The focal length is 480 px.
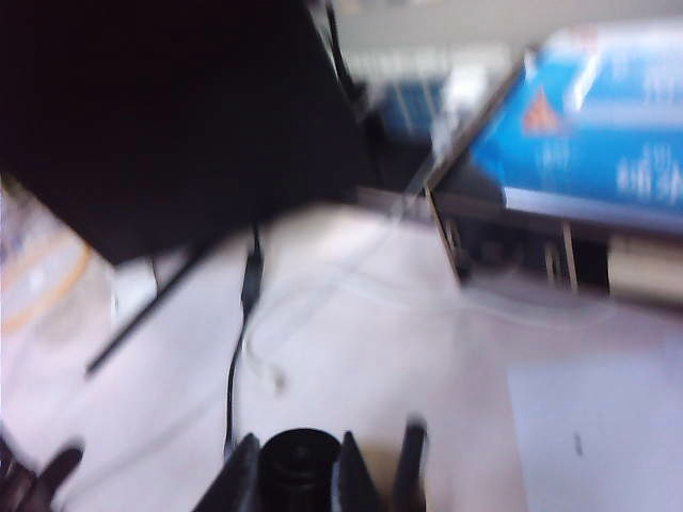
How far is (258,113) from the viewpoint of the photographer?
1.518 ft

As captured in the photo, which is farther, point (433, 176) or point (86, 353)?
point (86, 353)

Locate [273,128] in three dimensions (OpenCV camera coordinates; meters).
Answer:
(-0.072, -0.123, 0.475)

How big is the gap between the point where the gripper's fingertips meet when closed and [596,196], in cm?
27.1

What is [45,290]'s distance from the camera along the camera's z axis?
754 millimetres

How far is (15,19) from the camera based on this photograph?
1.268ft

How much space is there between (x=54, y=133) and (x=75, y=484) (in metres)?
0.339

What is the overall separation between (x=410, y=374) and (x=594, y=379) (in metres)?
0.139

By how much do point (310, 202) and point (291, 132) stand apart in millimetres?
93

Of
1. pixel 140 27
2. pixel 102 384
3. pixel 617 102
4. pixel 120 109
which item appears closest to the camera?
pixel 617 102

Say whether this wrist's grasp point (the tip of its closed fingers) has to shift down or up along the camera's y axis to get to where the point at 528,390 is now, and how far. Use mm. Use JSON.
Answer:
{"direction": "down", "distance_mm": 65}

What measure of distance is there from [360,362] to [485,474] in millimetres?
143

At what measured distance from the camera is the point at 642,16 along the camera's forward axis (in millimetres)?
418

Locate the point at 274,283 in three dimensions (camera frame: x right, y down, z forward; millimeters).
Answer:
(-84, 33, 562)

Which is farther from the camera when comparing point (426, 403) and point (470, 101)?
point (470, 101)

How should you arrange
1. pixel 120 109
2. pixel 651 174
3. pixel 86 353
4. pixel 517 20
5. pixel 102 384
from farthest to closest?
1. pixel 86 353
2. pixel 102 384
3. pixel 517 20
4. pixel 120 109
5. pixel 651 174

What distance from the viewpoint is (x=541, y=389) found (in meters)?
0.362

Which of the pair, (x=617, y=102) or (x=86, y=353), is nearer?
(x=617, y=102)

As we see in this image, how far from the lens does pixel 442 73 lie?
54.5 centimetres

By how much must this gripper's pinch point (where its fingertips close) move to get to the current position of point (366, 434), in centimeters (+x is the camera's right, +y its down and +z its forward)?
(2.4, 10.7, 29.4)

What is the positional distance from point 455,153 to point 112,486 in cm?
43.1

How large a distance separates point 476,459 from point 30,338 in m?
0.631

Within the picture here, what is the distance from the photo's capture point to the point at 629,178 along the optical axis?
0.912 ft

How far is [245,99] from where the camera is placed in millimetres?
452

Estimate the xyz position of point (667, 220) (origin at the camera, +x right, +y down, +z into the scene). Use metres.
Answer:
(0.183, -0.020, 0.279)

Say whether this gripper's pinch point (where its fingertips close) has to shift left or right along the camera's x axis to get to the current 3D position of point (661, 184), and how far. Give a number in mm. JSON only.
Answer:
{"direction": "right", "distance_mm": 182}

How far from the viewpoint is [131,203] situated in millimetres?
539
